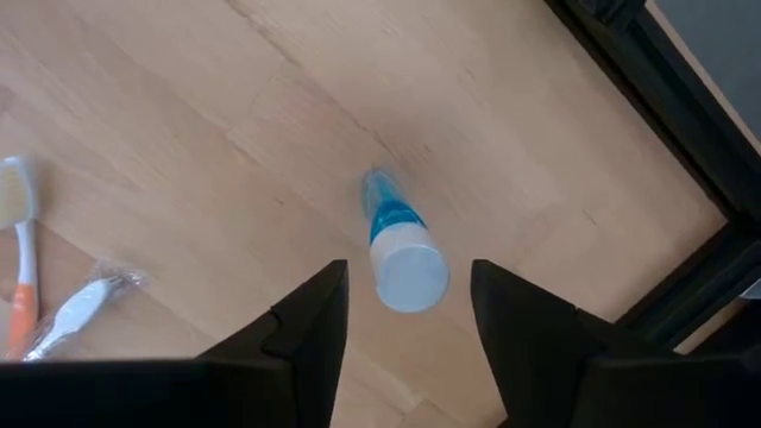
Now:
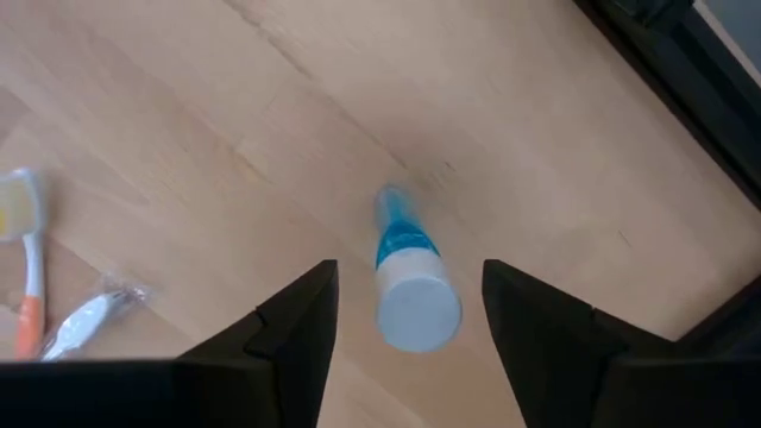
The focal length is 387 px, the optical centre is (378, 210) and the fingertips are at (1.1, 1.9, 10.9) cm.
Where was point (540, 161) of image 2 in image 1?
[513, 145]
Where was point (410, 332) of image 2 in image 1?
[403, 293]
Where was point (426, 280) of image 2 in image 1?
[417, 248]
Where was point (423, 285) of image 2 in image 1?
[414, 253]
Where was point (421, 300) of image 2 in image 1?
[413, 265]
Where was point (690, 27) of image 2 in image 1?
[642, 25]
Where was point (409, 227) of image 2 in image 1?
[398, 204]
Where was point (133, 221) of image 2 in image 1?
[127, 207]
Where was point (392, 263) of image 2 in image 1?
[386, 236]
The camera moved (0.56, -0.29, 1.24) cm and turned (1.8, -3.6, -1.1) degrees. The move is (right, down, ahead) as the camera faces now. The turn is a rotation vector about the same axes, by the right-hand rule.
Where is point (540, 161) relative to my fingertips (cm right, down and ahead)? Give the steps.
In image 1: (513, 145)
Lens distortion: small
Corrected for the turn = (513, 145) rotated by (-1.8, 3.6, 1.1) degrees = (541, 159)
Shift in y = 159 - 161 = -2 px, too small to triangulate
Depth: about 17.4 cm
Right of the camera = (x - centre x) * depth / focal length = (540 - 378) * 17.4 / 387 = 7.3 cm
Down from the camera = (y - centre y) * depth / focal length = (161 - 210) * 17.4 / 387 = -2.2 cm
Offset = (right, down, depth) - fingertips = (7.3, -2.2, 17.4) - (1.1, 1.9, 10.9) = (6.2, -4.1, 6.5) cm
Between the fingers? no
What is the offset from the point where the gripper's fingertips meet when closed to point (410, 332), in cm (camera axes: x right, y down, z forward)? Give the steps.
In image 1: (403, 293)
Lens distortion: small
Corrected for the turn = (403, 293) rotated by (-1.8, 3.6, 1.1) degrees = (426, 307)
Shift in y = 307 - 332 = -25 px
Pixels from centre = 307 - 210 = 97 px
Depth = (focal length * move down - pixels from centre * move ahead) / shift = (387 * (-0.29) - 97 * 1.24) / (-25) = (-112.23 - 120.28) / (-25) = -232.51 / (-25) = 9.3 cm
Right of the camera = (x - centre x) * depth / focal length = (410 - 378) * 9.3 / 387 = 0.8 cm
Down from the camera = (y - centre y) * depth / focal length = (332 - 210) * 9.3 / 387 = 2.9 cm
Offset = (right, down, depth) - fingertips = (0.8, 2.9, 9.3) - (1.1, 1.9, 10.9) = (-0.3, 1.0, -1.6) cm
Between the fingers? yes
